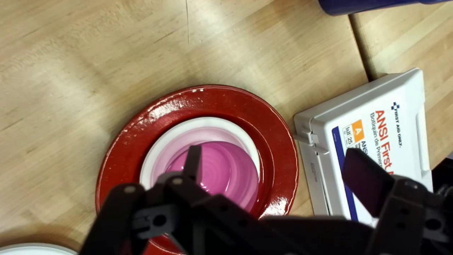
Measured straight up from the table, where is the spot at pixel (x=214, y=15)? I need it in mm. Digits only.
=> 0
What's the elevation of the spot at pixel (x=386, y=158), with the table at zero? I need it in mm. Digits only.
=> 68
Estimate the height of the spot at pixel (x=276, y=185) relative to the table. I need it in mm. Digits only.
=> 20
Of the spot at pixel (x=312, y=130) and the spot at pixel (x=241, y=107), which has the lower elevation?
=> spot at pixel (x=241, y=107)
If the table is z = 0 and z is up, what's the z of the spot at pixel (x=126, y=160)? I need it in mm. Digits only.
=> 21
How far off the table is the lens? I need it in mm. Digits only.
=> 307
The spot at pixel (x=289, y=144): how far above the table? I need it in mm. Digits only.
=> 25
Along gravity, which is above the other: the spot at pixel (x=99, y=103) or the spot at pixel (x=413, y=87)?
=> spot at pixel (x=413, y=87)
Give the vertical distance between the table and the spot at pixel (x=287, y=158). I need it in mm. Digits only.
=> 24
